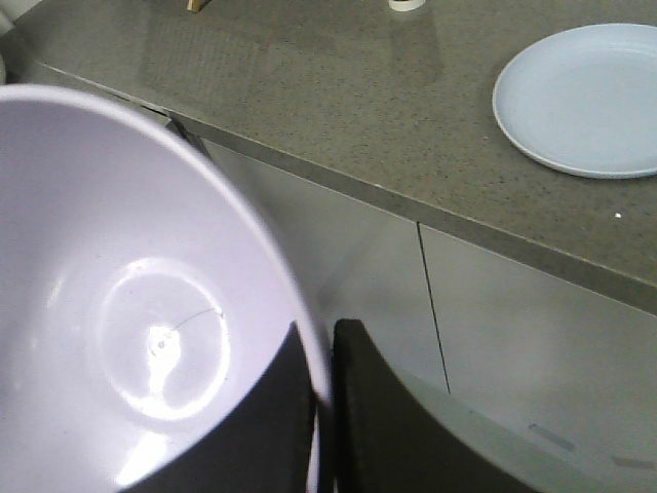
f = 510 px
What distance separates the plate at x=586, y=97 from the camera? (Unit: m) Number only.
0.537
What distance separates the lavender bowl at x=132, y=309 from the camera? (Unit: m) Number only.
0.167
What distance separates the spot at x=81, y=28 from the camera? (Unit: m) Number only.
0.978
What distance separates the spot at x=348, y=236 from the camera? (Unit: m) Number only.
0.697
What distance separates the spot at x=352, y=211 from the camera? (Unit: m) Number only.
0.635
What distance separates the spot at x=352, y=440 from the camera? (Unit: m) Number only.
0.073
